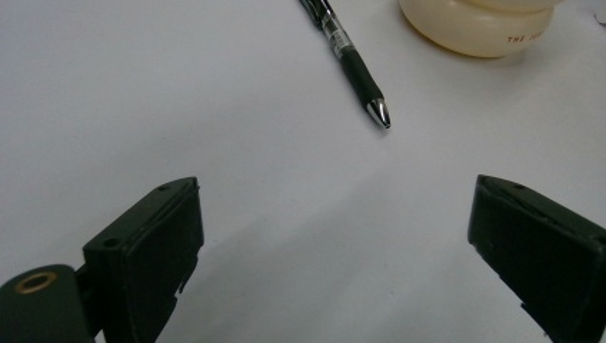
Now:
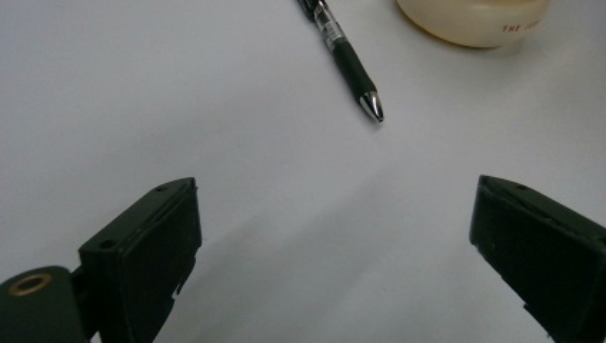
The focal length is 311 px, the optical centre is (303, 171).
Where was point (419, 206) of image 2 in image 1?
[425, 212]
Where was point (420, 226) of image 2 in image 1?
[427, 231]
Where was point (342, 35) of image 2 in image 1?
[349, 43]
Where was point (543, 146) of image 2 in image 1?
[547, 154]
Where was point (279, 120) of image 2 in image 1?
[288, 125]
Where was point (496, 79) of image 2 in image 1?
[500, 88]
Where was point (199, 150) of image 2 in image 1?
[209, 154]
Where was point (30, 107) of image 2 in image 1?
[45, 109]
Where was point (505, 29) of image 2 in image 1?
[509, 40]
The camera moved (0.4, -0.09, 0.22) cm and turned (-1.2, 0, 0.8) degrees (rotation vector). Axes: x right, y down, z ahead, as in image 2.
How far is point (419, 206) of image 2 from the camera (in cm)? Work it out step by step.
In image 1: (425, 212)
Lens distortion: small
With the camera's turn undone = (425, 212) rotated by (1.2, 0, -0.8) degrees = (425, 204)
Disparity in x = 425 − 419 = 6 px, too small to triangulate
Depth by eye ≈ 14.1 cm
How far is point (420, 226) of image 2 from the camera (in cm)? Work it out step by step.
In image 1: (427, 231)
Lens distortion: small
With the camera's turn undone = (427, 231) rotated by (1.2, 0, -0.8) degrees = (427, 223)
Disparity in x = 427 − 420 = 7 px, too small to triangulate
Depth by eye ≈ 13.6 cm
